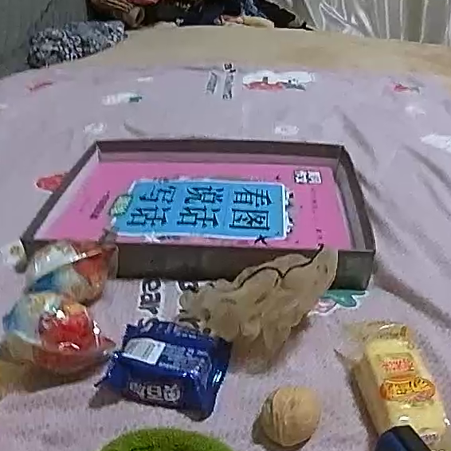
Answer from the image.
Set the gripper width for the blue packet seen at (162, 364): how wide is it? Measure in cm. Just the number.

6.5

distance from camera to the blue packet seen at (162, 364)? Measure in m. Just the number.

0.288

